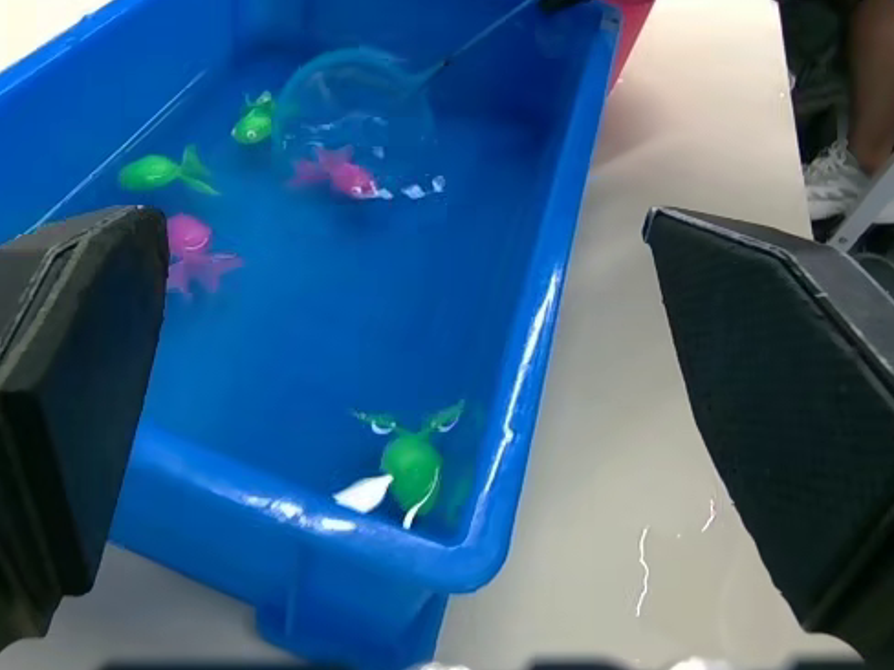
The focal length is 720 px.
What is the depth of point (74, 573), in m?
0.068
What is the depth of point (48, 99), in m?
0.239
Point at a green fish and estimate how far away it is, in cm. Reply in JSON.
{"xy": [149, 172], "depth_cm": 28.3}
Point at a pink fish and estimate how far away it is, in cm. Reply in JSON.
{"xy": [332, 167], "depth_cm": 30.1}
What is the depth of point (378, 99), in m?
0.322
